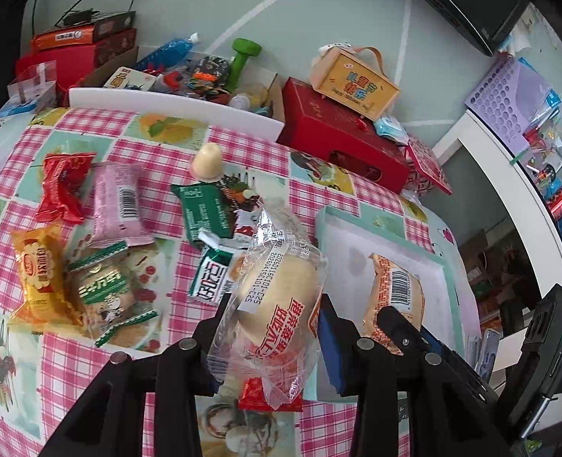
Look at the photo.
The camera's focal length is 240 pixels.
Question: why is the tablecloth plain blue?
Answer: it isn't plain blue, it has pink and white checks with printed pictures of food.

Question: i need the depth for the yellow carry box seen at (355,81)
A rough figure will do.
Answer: 48 centimeters.

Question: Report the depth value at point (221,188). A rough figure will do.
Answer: I'd say 28 centimeters.

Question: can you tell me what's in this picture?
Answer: a black gripper is holding a clear plastic package of something bread-like above a table with a checked cloth, with colourful snack packets, a white tray and some boxes around it.

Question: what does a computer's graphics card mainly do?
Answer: it mainly handles drawing the images and video shown on the screen.

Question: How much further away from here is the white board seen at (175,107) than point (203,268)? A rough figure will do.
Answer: Around 13 centimeters deeper.

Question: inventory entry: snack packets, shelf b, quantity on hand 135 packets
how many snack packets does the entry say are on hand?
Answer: the entry lists 135 packets on hand.

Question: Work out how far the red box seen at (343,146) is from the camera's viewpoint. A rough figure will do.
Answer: The red box seen at (343,146) sits about 47 centimeters away.

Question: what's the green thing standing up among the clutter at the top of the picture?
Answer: it looks like a small green dumbbell.

